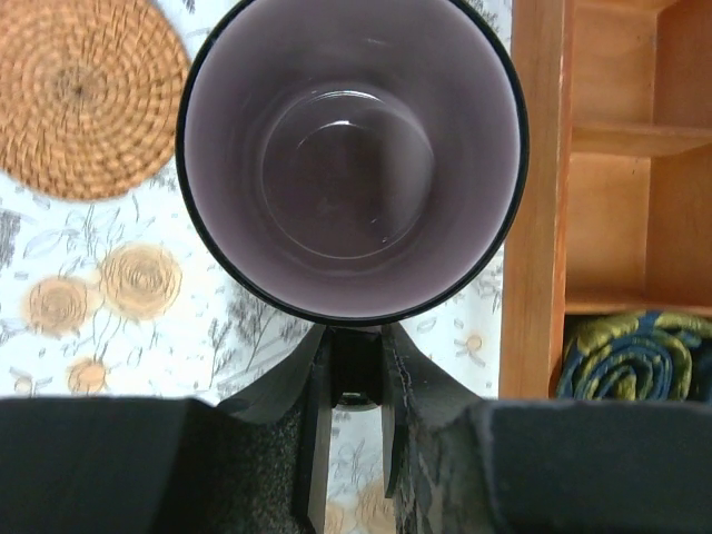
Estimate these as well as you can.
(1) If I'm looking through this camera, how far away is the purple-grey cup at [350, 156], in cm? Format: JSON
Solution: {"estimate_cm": 15.2}
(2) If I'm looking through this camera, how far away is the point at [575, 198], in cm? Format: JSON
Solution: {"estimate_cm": 24.4}
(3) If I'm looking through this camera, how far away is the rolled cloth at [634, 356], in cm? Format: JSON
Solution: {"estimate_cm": 20.9}
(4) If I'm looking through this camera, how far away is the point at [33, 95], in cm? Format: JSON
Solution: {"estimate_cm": 20.3}
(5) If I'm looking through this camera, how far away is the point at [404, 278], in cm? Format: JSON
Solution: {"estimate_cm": 13.0}
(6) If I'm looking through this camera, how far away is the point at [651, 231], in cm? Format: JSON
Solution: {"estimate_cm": 24.8}
